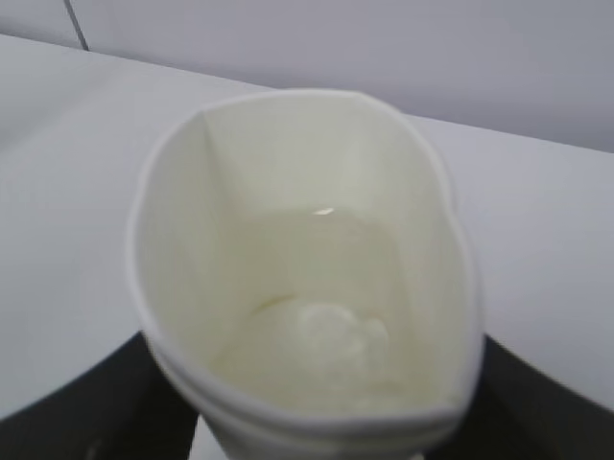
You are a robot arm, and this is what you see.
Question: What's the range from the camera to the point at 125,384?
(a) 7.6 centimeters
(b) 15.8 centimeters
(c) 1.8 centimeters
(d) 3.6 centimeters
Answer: a

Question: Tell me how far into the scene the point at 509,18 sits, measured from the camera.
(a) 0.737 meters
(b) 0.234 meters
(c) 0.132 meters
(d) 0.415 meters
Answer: b

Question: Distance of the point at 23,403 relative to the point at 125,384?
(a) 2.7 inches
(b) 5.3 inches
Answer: b

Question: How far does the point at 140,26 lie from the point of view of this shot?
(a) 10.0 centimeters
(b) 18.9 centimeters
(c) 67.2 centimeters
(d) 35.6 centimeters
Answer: d

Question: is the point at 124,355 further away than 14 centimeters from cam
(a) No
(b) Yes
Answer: a

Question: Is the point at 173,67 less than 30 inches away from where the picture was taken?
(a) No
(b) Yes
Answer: b

